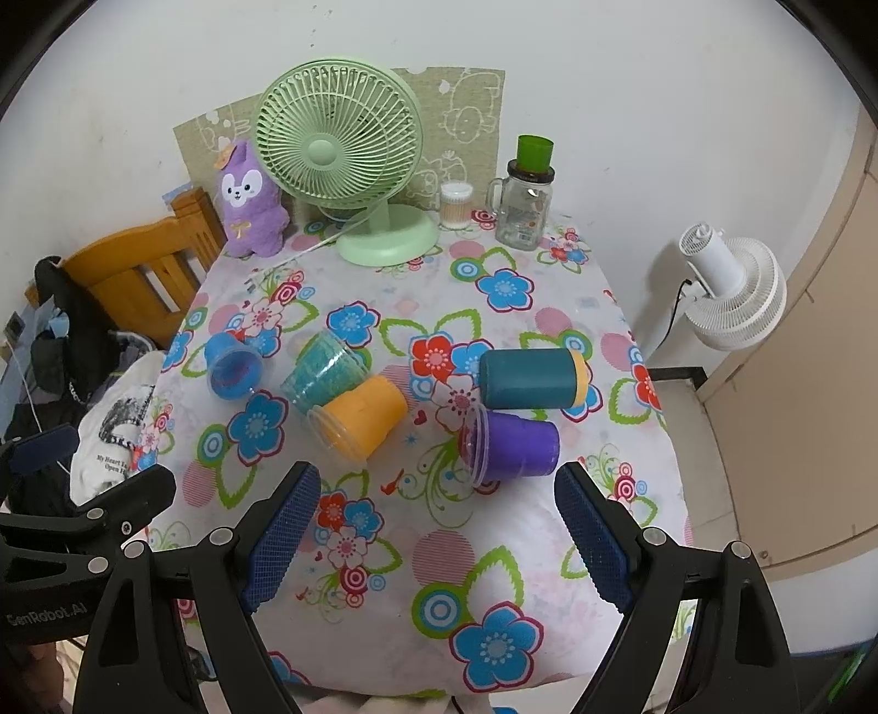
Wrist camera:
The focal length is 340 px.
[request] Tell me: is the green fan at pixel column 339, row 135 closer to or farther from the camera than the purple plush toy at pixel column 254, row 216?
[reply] Closer
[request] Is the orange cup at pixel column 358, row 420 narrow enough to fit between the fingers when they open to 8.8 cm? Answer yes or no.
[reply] Yes
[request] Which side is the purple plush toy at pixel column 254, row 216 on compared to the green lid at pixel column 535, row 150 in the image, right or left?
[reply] Left
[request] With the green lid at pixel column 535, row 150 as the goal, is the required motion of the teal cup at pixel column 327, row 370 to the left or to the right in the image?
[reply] Right
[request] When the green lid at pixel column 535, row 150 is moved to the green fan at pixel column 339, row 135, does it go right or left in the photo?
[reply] Left
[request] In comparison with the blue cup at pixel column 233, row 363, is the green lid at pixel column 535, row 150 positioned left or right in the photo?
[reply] Right
